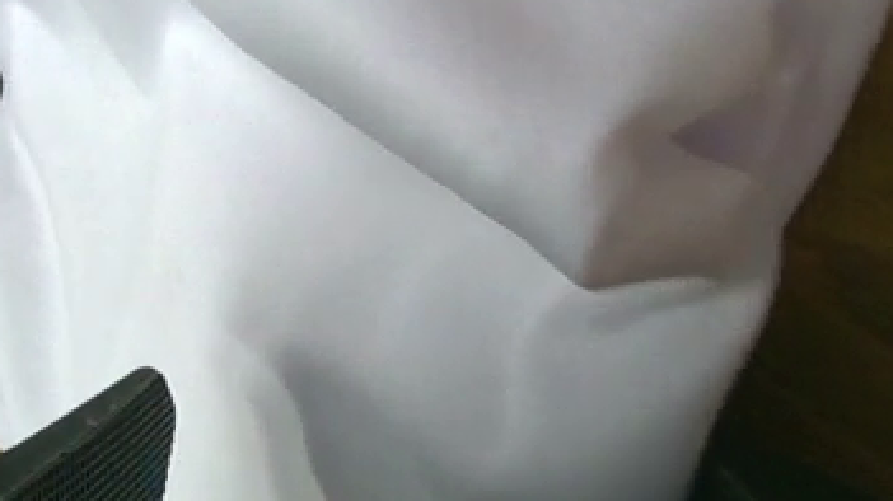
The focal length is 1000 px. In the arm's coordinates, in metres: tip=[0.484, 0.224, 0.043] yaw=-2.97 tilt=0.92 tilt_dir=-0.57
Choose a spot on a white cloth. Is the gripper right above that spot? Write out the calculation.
White cloth: at (433, 41)
Going straight down, the gripper lands at: (391, 384)
Gap right in the picture ≈ 0.023 m
Gap up in the picture ≈ 0.053 m
Picture right, in the arm's axes = (cos(yaw), sin(yaw)) = (cos(-2.97), sin(-2.97)) = (-0.985, -0.171)
Picture up, in the arm's axes = (-sin(yaw), cos(yaw)) = (0.171, -0.985)
Move = gap right · picture right + gap up · picture up = 0.023 · (-0.985, -0.171) + 0.053 · (0.171, -0.985) = (-0.014, -0.056) m
New position = tip + move = (0.484, 0.224) + (-0.014, -0.056) = (0.470, 0.168) m
Distance to move = √((-0.014)² + (-0.056)²) = 0.058 m
Lined up (within 0.02 m)? 0.058 ≥ 0.02, so no
